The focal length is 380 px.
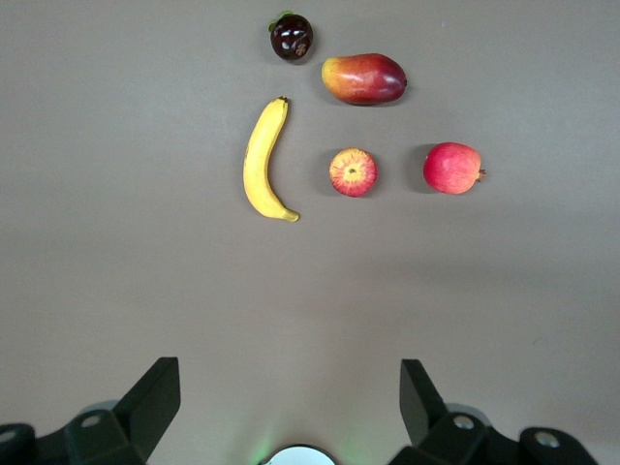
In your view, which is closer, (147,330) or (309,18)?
(309,18)

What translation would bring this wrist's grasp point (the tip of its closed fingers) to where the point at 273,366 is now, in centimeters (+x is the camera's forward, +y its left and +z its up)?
(53.1, 6.3, -17.9)

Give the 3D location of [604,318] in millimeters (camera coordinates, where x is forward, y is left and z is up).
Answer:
(620, -485, -136)

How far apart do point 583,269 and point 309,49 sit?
1.837 ft

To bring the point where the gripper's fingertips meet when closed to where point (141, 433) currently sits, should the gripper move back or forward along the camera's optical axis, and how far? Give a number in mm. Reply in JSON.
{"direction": "back", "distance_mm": 45}

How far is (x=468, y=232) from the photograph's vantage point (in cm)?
60.8

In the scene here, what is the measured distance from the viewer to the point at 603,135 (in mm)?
557

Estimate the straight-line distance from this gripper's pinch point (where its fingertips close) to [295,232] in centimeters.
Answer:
47.5

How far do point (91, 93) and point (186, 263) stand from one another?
320 millimetres

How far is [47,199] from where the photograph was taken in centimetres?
65.6

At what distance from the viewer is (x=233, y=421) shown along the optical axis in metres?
0.730

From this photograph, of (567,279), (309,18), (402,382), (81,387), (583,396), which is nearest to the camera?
(402,382)

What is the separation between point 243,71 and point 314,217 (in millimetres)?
255

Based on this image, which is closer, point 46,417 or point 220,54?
point 220,54

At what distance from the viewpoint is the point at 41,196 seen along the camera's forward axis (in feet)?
2.151

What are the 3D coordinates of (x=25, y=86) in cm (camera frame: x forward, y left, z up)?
(61.5, 47.4, 24.7)

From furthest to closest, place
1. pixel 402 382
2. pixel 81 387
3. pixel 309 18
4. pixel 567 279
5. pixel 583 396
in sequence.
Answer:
pixel 81 387 → pixel 583 396 → pixel 567 279 → pixel 309 18 → pixel 402 382

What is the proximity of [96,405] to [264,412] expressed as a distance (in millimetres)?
344

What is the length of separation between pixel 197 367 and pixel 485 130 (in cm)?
65.0

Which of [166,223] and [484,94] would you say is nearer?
[484,94]

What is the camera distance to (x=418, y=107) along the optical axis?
572 mm

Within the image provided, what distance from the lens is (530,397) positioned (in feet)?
2.182

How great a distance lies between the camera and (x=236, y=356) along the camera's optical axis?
0.697 metres

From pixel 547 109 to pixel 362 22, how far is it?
0.305 metres

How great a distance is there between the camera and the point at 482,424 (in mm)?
105

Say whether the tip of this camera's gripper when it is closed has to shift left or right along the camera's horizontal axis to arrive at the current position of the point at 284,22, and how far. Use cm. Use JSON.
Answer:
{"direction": "left", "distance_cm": 3.0}

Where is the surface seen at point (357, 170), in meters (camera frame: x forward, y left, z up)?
(0.539, -0.064, 0.094)
